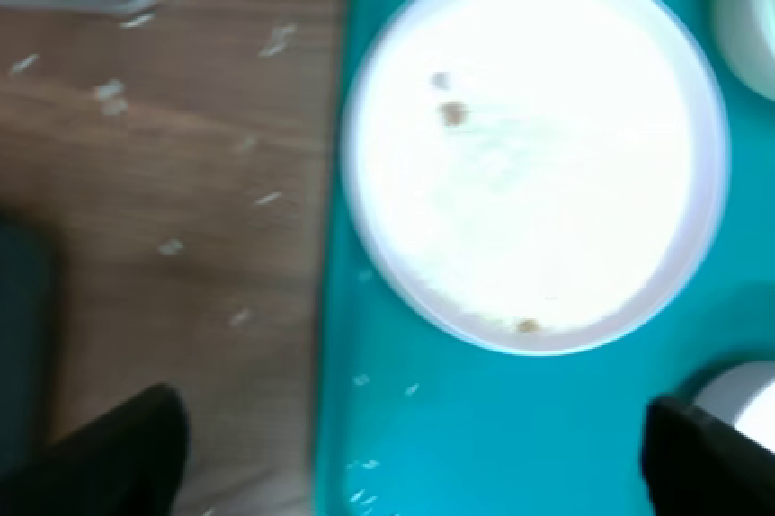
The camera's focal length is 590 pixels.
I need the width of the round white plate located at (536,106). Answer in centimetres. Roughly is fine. 19 centimetres
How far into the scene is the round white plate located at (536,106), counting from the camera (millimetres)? 285 millimetres
